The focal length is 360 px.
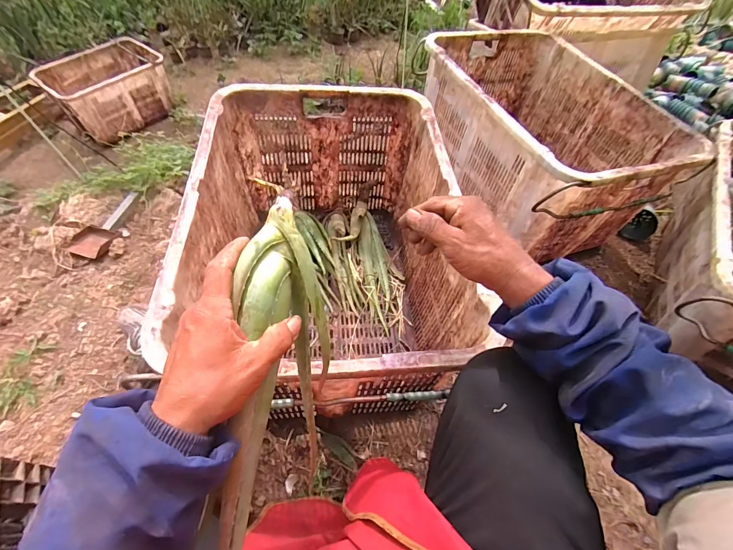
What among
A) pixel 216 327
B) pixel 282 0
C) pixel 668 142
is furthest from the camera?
pixel 282 0

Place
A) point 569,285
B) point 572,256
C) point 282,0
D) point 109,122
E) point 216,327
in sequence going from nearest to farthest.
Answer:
point 216,327 < point 569,285 < point 572,256 < point 109,122 < point 282,0

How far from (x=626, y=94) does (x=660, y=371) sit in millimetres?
831

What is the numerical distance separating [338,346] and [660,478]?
0.56 meters

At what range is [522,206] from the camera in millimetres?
799

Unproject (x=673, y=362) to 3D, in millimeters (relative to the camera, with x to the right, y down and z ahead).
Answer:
(256, 74, 302)

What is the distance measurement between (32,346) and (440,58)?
1.10m

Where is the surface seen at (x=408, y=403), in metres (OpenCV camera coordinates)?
(0.080, 0.245, 0.683)

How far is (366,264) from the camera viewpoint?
877mm

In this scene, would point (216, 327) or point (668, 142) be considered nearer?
point (216, 327)

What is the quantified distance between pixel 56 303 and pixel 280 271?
2.674ft

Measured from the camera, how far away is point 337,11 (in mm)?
2400

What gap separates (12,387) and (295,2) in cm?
254.9

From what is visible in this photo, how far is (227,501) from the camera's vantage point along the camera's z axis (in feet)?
0.98

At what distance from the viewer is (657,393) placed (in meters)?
0.29

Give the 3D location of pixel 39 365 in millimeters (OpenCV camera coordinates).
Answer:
(-656, 182, 722)

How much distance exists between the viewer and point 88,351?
0.75 m

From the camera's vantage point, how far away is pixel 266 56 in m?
2.29

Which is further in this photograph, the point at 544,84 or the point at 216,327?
the point at 544,84

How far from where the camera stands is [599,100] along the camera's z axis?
908 millimetres

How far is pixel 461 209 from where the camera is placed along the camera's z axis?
0.35 metres

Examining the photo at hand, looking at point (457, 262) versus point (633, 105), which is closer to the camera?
point (457, 262)

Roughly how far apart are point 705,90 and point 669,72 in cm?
16.6
